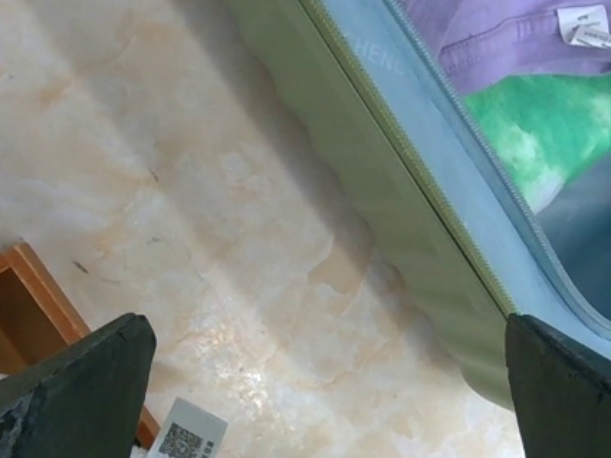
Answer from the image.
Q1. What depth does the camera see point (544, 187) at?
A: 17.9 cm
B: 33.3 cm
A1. B: 33.3 cm

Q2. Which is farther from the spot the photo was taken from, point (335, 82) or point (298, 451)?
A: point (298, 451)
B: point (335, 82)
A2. A: point (298, 451)

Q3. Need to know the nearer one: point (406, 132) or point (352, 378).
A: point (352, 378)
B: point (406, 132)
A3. B: point (406, 132)

